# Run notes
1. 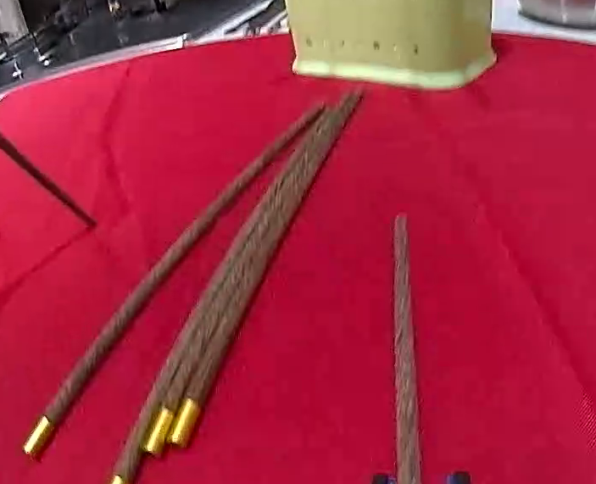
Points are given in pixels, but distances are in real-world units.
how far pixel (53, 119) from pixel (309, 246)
Somewhere around 378 millimeters.

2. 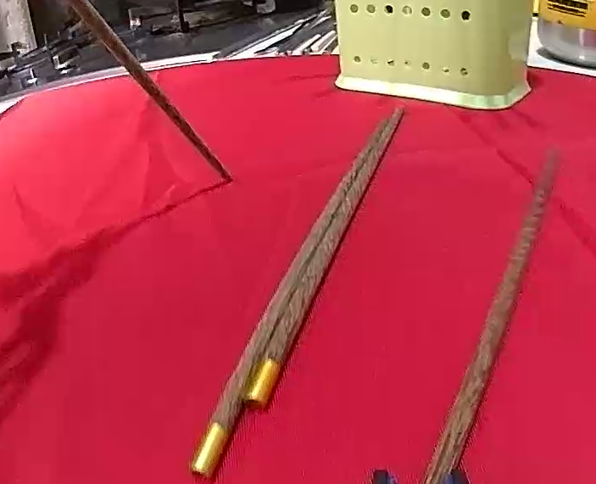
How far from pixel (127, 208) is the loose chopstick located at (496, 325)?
About 208 millimeters.

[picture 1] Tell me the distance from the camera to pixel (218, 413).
166 millimeters or so.

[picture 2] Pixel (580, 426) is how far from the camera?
It's roughly 126 millimeters from the lens.

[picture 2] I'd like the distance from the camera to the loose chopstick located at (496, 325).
165 millimeters or so.

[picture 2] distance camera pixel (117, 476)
That's 141 millimeters.

